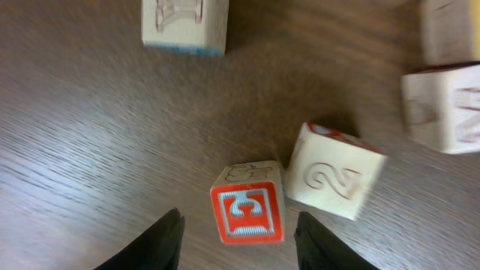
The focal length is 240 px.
With 2.8 cm more along my pointing direction, would I still be short of the pale block at pixel (440, 90)?
Nope.

Shift needed to aim at the pale block at pixel (440, 90), excluding any forward motion? Answer in a sentence.
The sideways and vertical offset from the gripper's axis to the pale block at pixel (440, 90) is 7.3 cm to the right and 5.0 cm up.

